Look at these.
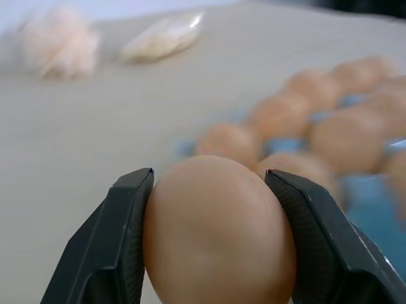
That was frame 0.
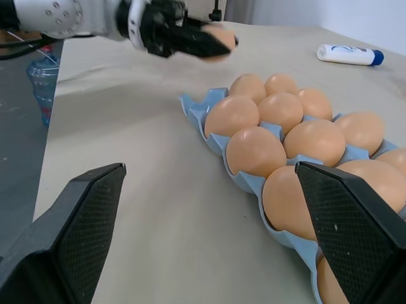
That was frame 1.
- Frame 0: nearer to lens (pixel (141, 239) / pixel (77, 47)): pixel (141, 239)
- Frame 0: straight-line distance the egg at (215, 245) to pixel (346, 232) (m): 0.029
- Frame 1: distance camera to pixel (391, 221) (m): 0.061
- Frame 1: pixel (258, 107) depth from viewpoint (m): 0.231
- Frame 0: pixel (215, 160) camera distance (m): 0.085
